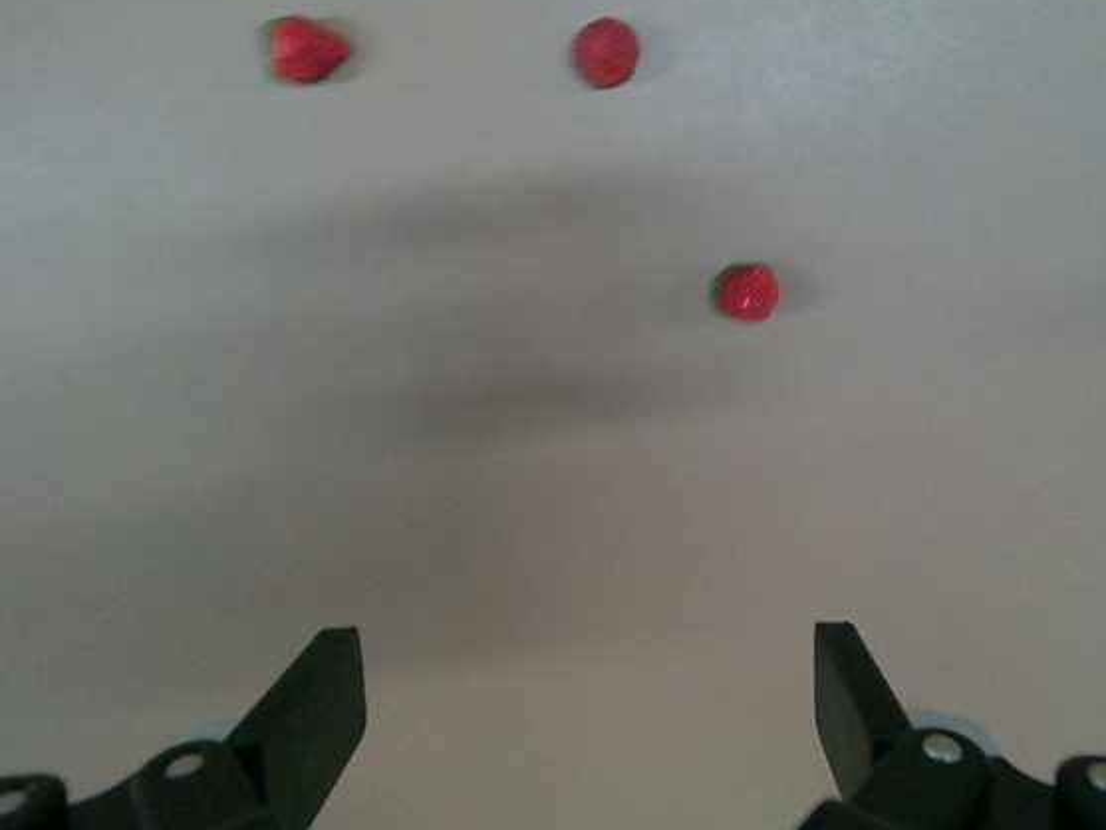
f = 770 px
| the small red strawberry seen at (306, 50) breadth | 3.7 cm. |
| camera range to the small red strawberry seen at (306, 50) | 37.0 cm. |
